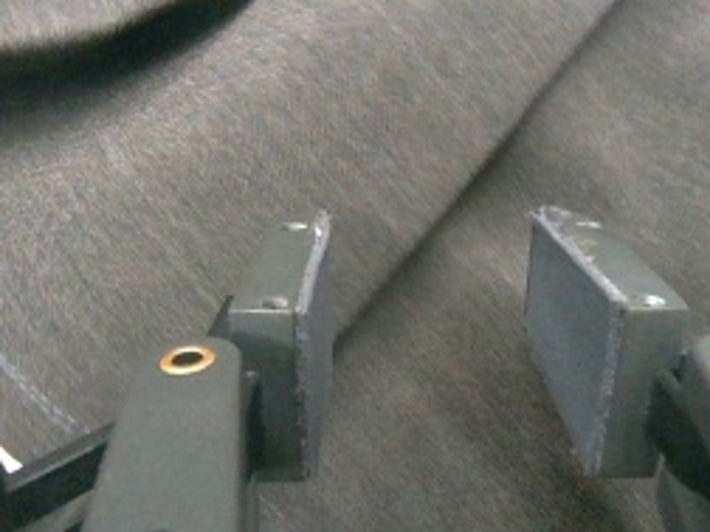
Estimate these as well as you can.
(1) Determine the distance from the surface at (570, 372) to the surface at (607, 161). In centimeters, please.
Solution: about 10 centimeters
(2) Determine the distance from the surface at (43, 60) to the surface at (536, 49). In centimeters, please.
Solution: about 14 centimeters
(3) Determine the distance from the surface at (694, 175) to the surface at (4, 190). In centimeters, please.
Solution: about 19 centimeters
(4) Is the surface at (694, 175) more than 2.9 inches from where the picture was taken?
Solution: yep
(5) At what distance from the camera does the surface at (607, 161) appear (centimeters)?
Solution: about 17 centimeters
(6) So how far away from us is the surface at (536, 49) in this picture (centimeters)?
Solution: about 17 centimeters
